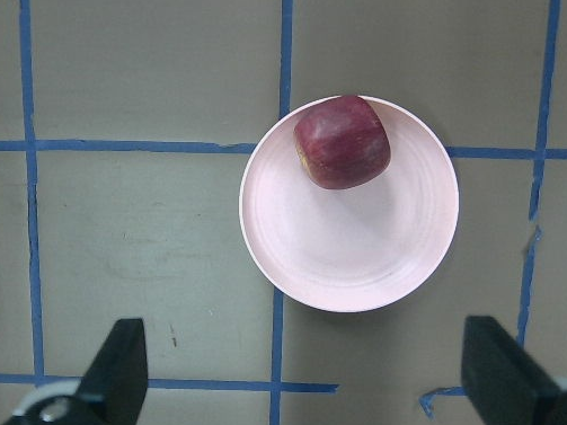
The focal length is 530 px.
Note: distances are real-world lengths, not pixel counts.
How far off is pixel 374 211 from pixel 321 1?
19.8 cm

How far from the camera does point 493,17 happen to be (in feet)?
1.57

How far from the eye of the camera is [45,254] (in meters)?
0.51

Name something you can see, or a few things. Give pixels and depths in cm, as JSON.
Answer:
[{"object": "pale-pink plate", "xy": [346, 256], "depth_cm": 50.7}, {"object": "dark-red apple", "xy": [342, 142], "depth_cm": 41.7}]

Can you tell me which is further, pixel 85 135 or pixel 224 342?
pixel 224 342

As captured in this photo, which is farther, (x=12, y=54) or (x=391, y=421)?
(x=391, y=421)

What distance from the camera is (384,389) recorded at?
53.5 cm

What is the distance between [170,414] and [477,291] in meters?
0.33

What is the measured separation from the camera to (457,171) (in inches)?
19.72

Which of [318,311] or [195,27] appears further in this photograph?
[318,311]

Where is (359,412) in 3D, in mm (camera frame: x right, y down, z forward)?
(76, 201, 539)

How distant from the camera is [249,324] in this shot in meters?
0.52

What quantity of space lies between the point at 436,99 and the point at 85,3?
0.33 metres

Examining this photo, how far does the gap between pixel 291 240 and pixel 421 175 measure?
135mm

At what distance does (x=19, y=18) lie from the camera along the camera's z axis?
471 mm

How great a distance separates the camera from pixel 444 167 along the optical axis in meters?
0.48

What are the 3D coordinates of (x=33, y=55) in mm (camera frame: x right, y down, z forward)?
(-231, -145, 477)

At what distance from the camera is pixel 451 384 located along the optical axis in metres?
0.54
